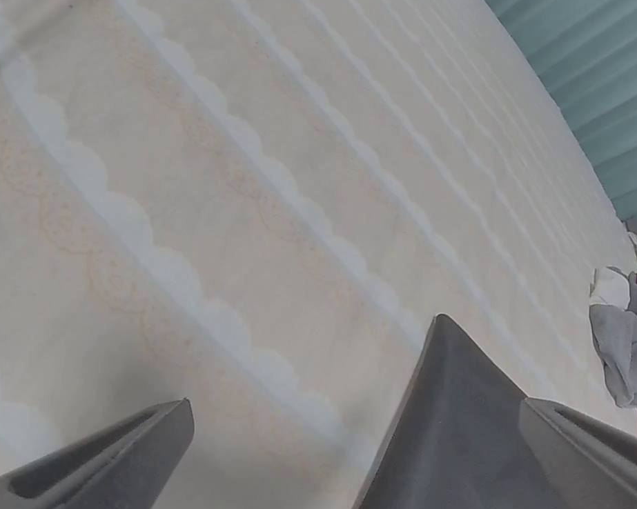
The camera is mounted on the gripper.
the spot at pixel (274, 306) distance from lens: 16.0 centimetres
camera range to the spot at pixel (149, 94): 15.4 centimetres
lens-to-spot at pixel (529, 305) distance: 31.0 centimetres
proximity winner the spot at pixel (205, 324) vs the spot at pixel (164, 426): The spot at pixel (164, 426)
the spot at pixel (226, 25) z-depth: 19.7 centimetres
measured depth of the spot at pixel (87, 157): 13.0 centimetres
